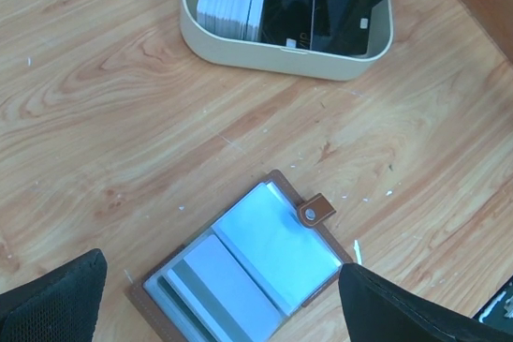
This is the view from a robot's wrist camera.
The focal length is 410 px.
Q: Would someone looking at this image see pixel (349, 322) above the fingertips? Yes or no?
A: No
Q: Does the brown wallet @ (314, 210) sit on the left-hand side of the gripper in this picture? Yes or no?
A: No
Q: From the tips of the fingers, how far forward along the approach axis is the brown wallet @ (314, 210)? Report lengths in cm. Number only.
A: 13.1
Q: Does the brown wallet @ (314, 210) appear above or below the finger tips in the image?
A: Above
